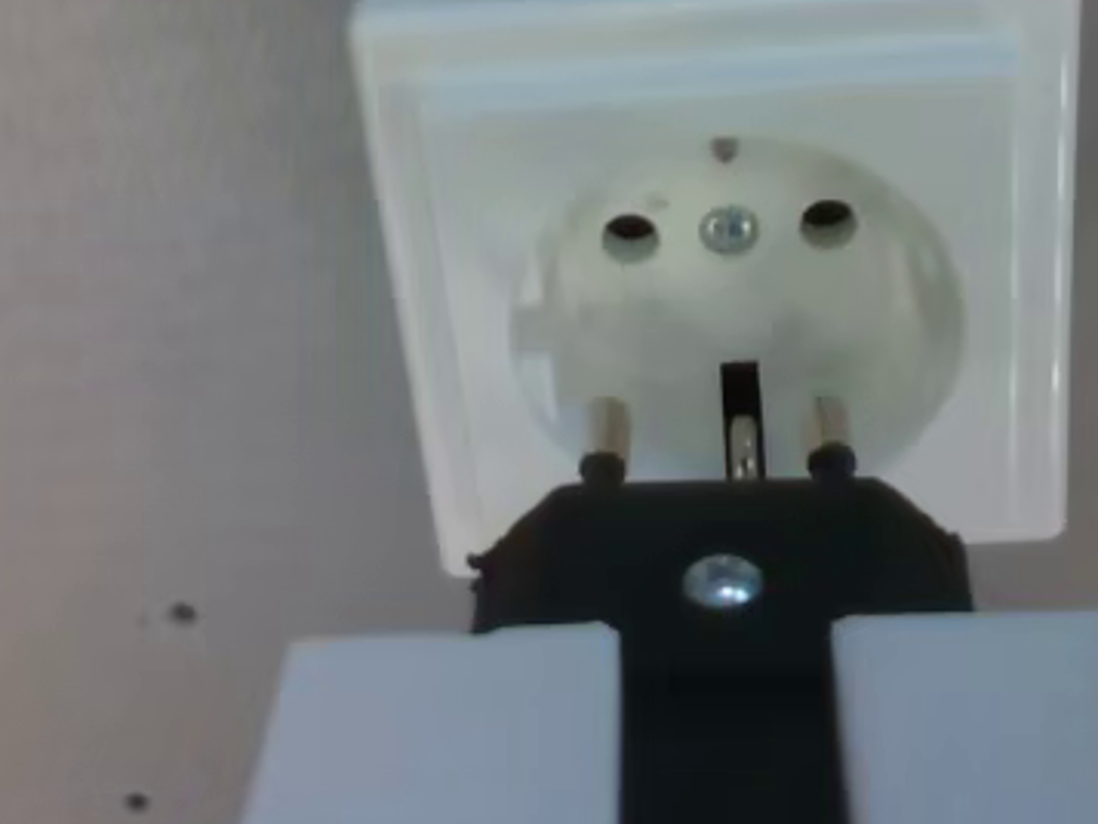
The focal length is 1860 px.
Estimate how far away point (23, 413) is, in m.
0.229
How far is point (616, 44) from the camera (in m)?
0.153
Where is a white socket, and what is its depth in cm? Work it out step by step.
Location: (705, 19)
Opposite edges: (379, 199), (1067, 156)
Apparent span = sqrt((1067 - 379)**2 + (199 - 156)**2) = 689 px
Physical span ~ 5.8 cm
Distance from the camera = focal length * physical span / apparent span = 1860 * 5.8 / 689 = 15.7 cm
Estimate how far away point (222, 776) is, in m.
0.260
